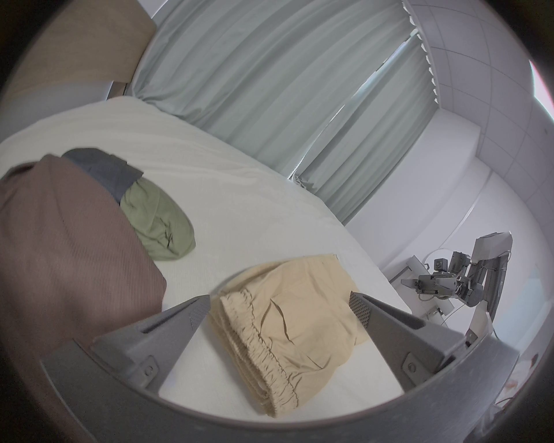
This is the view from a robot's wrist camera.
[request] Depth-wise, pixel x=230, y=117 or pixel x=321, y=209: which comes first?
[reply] pixel x=230, y=117
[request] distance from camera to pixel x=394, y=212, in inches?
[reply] 67.7
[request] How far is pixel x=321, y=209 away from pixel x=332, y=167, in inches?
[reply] 22.2
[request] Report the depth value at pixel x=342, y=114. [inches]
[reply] 42.3
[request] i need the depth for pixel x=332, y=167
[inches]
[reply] 56.4
